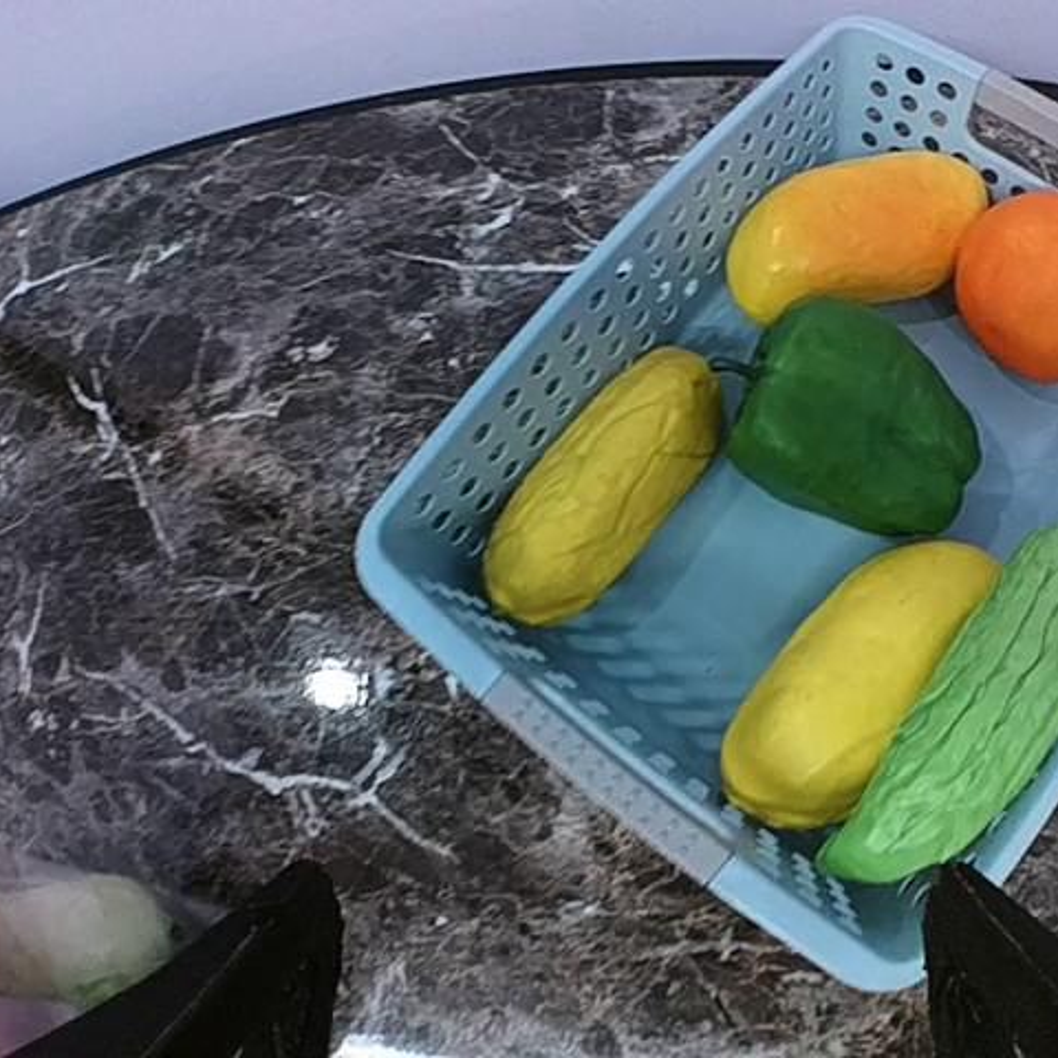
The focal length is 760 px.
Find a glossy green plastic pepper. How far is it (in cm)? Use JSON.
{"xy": [854, 430], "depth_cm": 23.2}
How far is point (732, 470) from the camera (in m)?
0.29
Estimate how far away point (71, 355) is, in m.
0.37
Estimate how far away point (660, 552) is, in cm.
28.9
